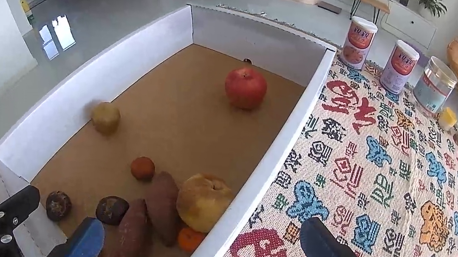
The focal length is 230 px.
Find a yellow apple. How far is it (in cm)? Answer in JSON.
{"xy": [205, 202], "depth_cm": 21.7}
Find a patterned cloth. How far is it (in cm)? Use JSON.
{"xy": [386, 194], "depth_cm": 27.1}
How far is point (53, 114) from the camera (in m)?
0.297
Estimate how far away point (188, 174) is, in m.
0.309
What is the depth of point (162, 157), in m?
0.325
